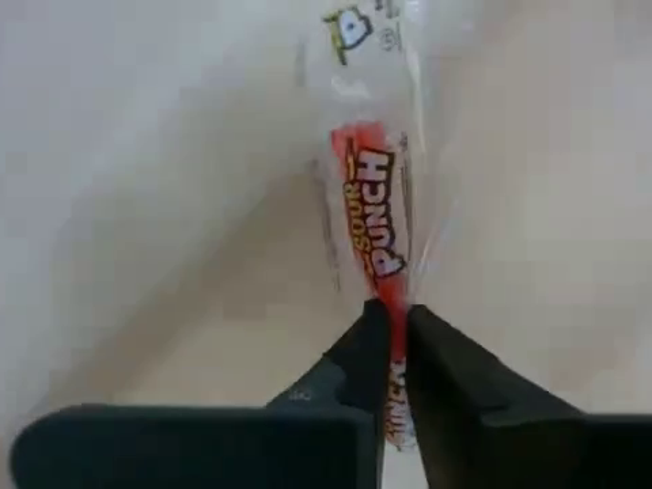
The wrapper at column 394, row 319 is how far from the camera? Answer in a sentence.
From the viewpoint of this photo, the wrapper at column 394, row 319 is 0.096 metres away.
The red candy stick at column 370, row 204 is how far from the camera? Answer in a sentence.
From the viewpoint of this photo, the red candy stick at column 370, row 204 is 0.105 metres away.
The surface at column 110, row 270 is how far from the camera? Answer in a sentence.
From the viewpoint of this photo, the surface at column 110, row 270 is 0.127 metres away.
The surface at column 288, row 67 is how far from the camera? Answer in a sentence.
From the viewpoint of this photo, the surface at column 288, row 67 is 0.125 metres away.
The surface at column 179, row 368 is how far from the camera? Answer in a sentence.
From the viewpoint of this photo, the surface at column 179, row 368 is 0.137 metres away.
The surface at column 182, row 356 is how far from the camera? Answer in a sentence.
From the viewpoint of this photo, the surface at column 182, row 356 is 0.137 metres away.
